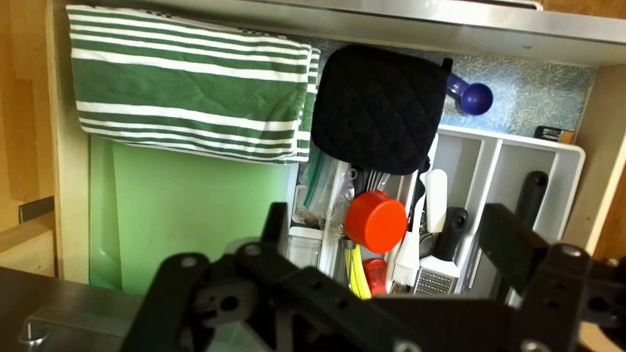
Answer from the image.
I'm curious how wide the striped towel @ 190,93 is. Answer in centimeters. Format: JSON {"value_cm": 17.0}
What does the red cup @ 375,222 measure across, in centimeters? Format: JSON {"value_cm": 9.1}
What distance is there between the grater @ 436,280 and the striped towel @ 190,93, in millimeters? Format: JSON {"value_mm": 476}
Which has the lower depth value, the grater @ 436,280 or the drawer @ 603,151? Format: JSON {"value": "drawer"}
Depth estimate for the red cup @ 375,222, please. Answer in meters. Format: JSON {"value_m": 0.518}
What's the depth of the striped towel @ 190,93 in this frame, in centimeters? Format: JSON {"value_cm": 48.0}
